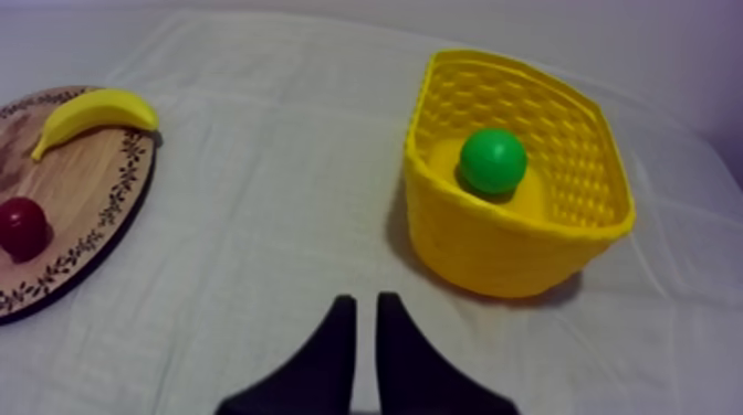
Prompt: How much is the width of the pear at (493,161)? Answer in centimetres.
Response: 6.1

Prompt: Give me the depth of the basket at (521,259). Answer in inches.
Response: 10.7

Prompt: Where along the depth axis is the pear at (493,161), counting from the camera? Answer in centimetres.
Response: 36.9

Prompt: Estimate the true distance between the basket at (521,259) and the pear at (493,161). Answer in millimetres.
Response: 123

